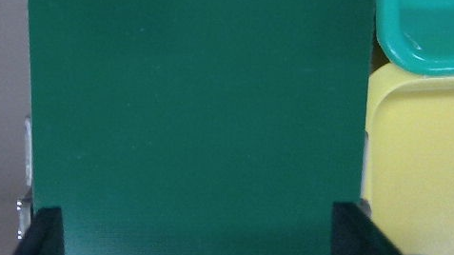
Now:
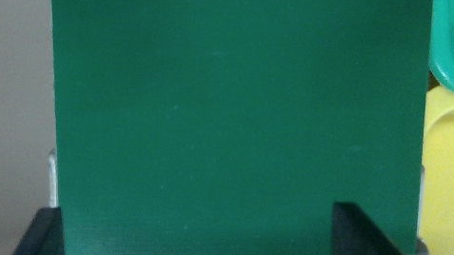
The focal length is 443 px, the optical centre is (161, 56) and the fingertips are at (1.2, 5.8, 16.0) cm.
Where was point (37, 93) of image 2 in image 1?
[17, 68]
